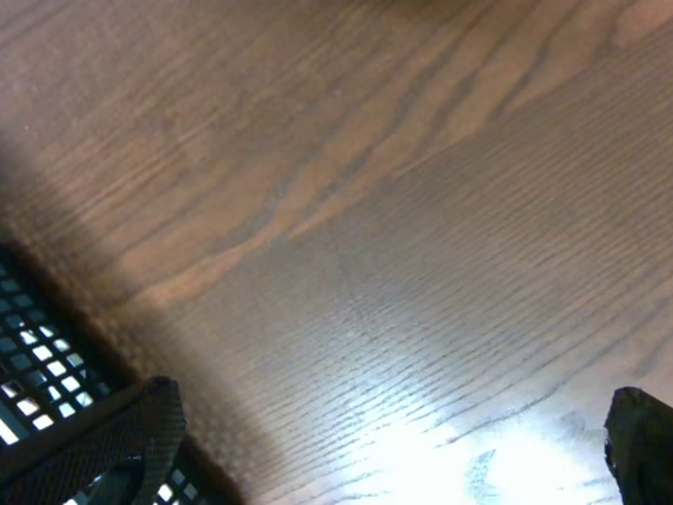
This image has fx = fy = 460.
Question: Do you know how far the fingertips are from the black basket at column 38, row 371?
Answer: Around 0.261 metres to the black basket at column 38, row 371.

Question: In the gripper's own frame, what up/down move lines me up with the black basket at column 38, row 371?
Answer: It's 0.098 metres down in the gripper's frame.

